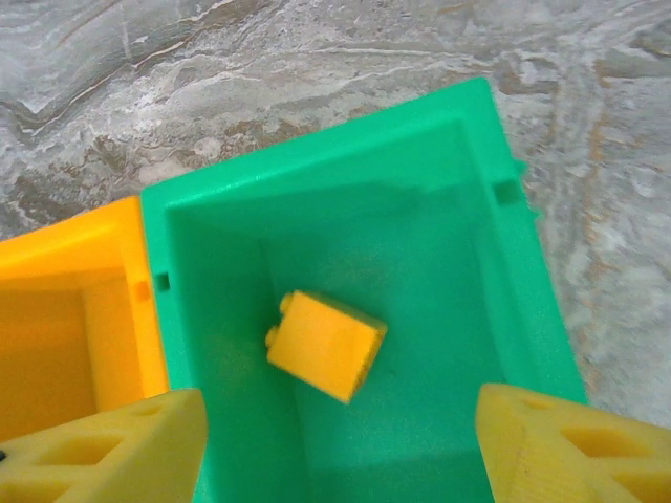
Q1. If this photo were rotated 90 degrees clockwise, would the yellow-orange bin at (x=63, y=314) end up nearer the top or bottom?
A1. Top

Q2. If you stood in front of the camera, facing it, which way, left or right, would you turn your head to look straight at the green bin at (x=440, y=262)?
A2. Left

Q3. If a crop mistakenly cut the part of the green bin at (x=440, y=262) out of the photo, which half was kept, left or right?
A3. Left

